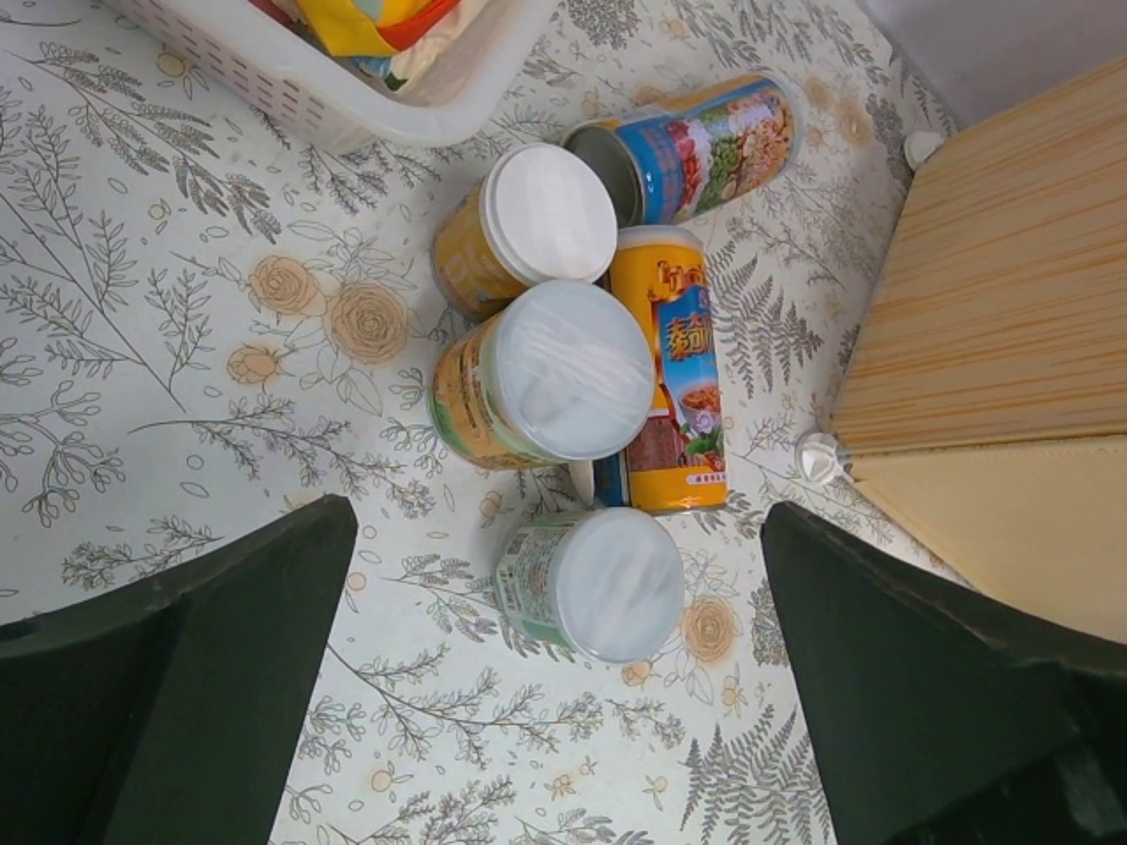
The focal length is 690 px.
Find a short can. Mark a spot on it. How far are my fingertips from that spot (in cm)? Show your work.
Where the fingertips would meet: at (550, 517), depth ~ 14.9 cm
Short can: at (608, 581), depth ~ 29.4 cm
Ahead = object depth - fingertip depth = 29.4 - 14.9 = 14.5 cm
Right of the fingertips ~ 2.1 cm
Down from the fingertips ~ 4.6 cm
Total distance = sqrt(ahead**2 + right**2 + down**2) = sqrt(14.5**2 + 2.1**2 + 4.6**2) = 15.4 cm
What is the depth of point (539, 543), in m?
0.311
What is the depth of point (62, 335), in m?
0.262
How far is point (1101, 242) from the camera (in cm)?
37.9
